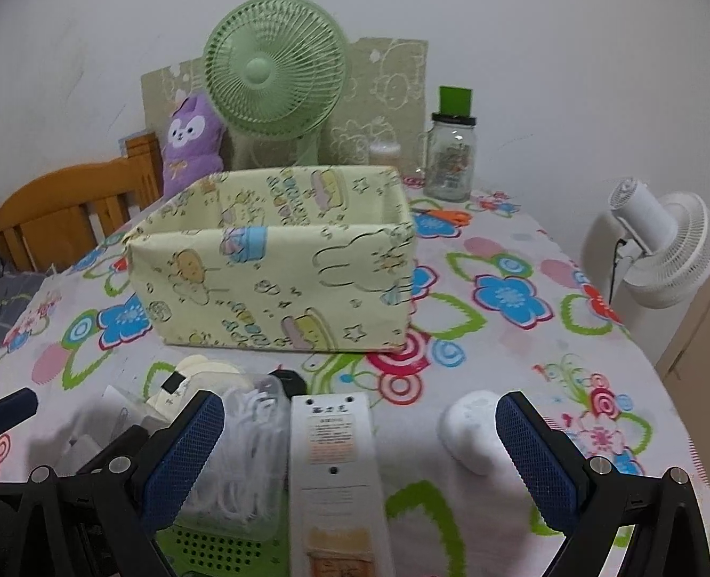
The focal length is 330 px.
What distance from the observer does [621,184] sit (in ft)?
1.61

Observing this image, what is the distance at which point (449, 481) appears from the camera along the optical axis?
5.89 inches

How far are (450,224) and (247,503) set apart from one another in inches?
15.57

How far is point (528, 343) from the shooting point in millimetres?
234

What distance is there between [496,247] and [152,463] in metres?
0.39

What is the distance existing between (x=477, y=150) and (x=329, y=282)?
54.1 centimetres

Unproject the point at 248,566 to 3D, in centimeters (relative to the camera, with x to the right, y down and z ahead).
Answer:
(-5.0, 12.6, 10.4)

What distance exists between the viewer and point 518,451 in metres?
0.08

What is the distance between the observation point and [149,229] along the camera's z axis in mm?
211

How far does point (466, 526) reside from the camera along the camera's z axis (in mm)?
127

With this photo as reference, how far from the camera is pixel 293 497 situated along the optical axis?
0.420ft

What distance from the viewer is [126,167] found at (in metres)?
0.57

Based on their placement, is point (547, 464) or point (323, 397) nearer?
point (547, 464)

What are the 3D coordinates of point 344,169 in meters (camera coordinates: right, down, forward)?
(-0.010, -0.114, 0.299)

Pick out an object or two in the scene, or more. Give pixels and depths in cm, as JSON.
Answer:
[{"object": "floral cloth", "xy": [511, 341], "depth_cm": 23.7}, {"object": "fabric storage box", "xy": [276, 277], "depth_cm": 19.0}, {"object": "long white box", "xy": [335, 496], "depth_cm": 12.9}, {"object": "green case", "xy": [218, 565], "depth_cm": 10.3}, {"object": "small white case", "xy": [471, 432], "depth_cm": 15.6}]

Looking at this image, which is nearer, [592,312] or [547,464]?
[547,464]

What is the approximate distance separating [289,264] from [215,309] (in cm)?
6.7

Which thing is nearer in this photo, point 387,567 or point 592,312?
point 387,567
